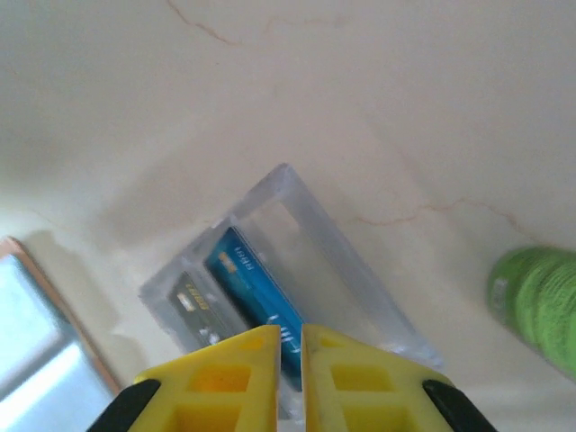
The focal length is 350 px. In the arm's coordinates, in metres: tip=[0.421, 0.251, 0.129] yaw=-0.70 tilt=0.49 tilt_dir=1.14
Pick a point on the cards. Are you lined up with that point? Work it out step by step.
Cards: at (256, 292)
Where the gripper would land: (316, 275)
Gap right in the picture ≈ -0.026 m
Gap up in the picture ≈ -0.002 m
Picture right, in the arm's axes = (cos(yaw), sin(yaw)) = (cos(-0.70), sin(-0.70)) = (0.765, -0.644)
Picture up, in the arm's axes = (-sin(yaw), cos(yaw)) = (0.644, 0.765)
Move = gap right × picture right + gap up × picture up = -0.026 × (0.765, -0.644) + (-0.002) × (0.644, 0.765) = (-0.021, 0.015) m
New position = tip + move = (0.421, 0.251) + (-0.021, 0.015) = (0.400, 0.266) m
Distance to move = √((-0.021)² + 0.015²) = 0.026 m
Lined up (within 0.02 m)? 0.026 ≥ 0.02, so no
